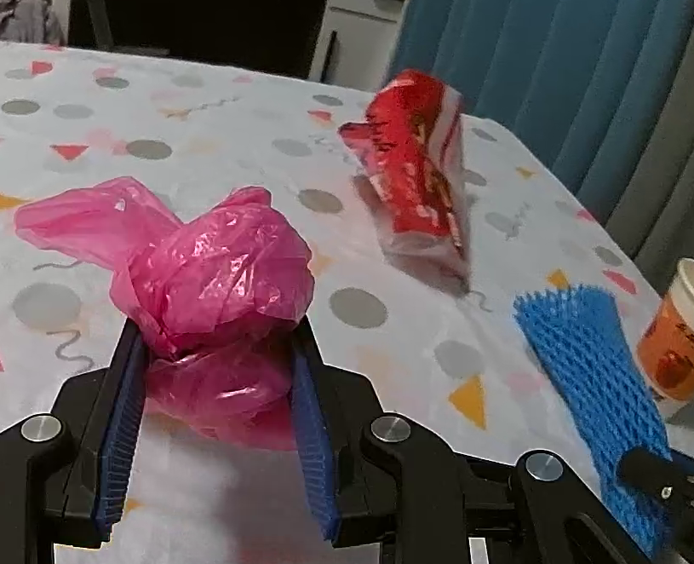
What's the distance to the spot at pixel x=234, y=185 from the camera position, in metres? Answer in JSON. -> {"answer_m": 0.334}
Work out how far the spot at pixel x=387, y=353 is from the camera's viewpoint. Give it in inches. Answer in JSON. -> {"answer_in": 10.1}
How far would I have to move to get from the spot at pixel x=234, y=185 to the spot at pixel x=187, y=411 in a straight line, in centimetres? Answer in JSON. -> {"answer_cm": 24.0}
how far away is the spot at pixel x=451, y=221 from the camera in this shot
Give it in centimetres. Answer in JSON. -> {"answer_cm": 31.7}
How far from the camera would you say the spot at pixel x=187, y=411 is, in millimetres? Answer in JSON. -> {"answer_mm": 116}
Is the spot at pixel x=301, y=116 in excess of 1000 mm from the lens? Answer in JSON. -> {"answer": false}
